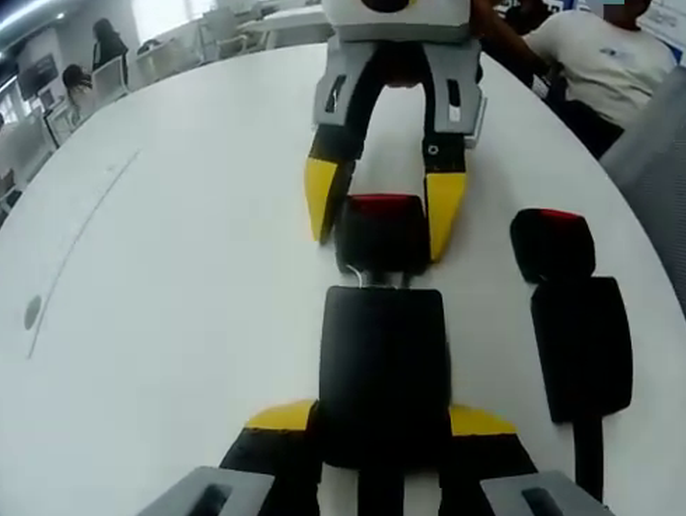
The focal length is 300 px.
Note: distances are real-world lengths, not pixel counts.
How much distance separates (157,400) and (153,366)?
0.068ft

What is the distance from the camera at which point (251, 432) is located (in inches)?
3.22

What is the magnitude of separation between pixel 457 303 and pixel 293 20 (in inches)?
90.67

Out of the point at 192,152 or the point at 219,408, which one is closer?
the point at 219,408

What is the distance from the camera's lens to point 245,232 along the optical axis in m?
0.20

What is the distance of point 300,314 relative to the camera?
0.508 ft

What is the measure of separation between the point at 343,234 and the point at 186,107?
40.5 centimetres

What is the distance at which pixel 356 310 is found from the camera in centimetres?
12.4

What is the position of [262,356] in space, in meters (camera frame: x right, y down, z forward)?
(-0.042, 0.050, 0.142)

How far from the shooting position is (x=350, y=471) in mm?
105

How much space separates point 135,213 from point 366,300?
235 millimetres

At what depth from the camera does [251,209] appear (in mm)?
208

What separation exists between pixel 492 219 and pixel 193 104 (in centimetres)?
45.2

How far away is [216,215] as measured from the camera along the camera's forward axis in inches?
8.21

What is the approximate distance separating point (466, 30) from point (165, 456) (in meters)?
0.28

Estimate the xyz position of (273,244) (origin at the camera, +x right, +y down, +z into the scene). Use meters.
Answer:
(-0.045, -0.009, 0.186)

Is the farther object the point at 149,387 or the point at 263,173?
the point at 263,173

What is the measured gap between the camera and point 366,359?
0.347 feet

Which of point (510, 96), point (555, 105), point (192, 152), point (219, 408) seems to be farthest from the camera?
point (555, 105)

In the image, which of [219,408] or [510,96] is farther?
[510,96]

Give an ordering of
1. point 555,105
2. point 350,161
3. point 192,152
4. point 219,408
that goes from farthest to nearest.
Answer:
point 555,105 > point 192,152 > point 350,161 > point 219,408

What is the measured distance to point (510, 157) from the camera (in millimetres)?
234

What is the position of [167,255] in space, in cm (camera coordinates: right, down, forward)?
(-12.9, -0.2, 18.9)
